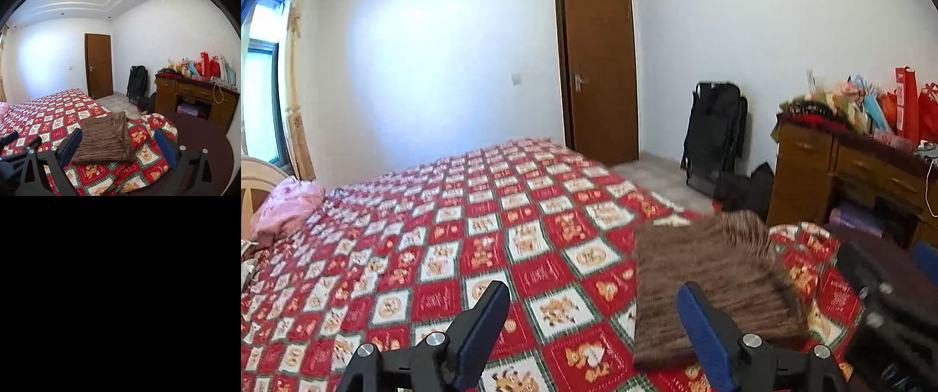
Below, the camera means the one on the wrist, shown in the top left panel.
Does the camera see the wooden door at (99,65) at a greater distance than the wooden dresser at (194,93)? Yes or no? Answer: yes
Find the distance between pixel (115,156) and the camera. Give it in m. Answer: Roughly 0.202 m.
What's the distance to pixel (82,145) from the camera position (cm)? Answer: It's about 24.4 cm away.
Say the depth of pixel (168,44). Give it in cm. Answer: It's about 114.9 cm away.
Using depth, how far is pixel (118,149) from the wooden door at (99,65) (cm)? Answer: I'd say 252.7 cm.
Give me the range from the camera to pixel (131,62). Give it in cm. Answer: The depth is 199.9 cm.
